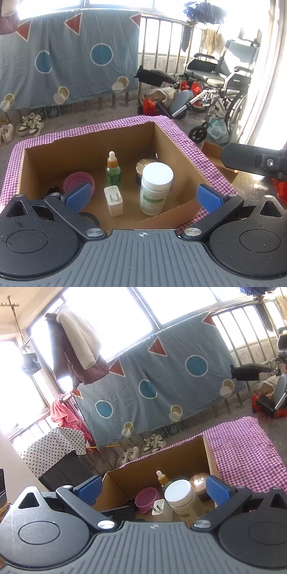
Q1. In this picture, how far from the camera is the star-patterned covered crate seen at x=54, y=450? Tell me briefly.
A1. 1.147m or so.

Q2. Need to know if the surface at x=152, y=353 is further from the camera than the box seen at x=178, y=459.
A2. yes

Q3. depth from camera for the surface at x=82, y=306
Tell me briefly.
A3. About 1.445m from the camera.

